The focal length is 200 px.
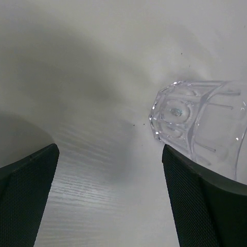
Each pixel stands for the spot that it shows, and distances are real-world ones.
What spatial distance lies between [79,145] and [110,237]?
0.375 ft

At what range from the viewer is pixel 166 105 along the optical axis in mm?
199

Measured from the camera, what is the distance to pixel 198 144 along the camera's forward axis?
0.245 m

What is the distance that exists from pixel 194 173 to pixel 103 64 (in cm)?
10.1

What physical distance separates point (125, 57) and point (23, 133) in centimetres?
9.5

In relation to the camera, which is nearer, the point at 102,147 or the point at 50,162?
the point at 50,162

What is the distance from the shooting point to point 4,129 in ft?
0.413

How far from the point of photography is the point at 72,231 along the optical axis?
0.178 m

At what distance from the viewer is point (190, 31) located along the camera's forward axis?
19.0 cm

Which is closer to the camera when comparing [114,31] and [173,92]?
[114,31]

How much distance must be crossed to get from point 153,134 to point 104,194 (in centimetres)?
7.4

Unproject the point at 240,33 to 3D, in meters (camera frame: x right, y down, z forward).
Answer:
(0.133, -0.102, 0.232)

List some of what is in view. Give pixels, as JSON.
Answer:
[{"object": "clear cup", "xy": [209, 128]}]

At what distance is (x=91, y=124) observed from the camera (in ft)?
0.523

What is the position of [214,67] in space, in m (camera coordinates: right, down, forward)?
(0.099, -0.061, 0.224)

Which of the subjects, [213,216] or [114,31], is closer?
[213,216]

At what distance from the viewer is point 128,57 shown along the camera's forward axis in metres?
0.162

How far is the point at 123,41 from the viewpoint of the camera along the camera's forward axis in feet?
0.510
